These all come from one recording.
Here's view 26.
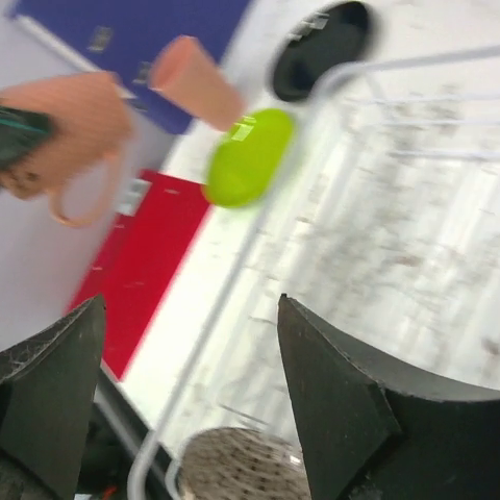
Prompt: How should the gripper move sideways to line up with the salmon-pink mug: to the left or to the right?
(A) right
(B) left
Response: B

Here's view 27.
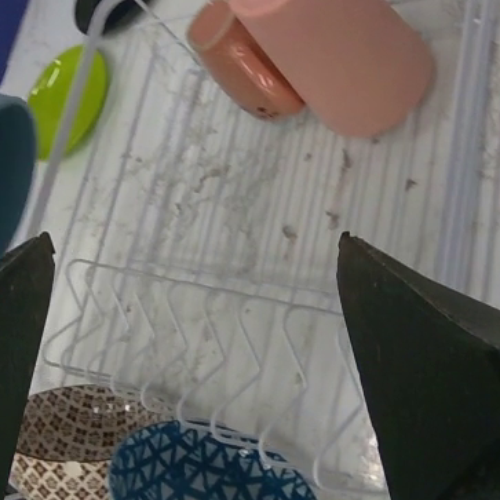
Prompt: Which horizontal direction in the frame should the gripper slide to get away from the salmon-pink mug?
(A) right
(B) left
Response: B

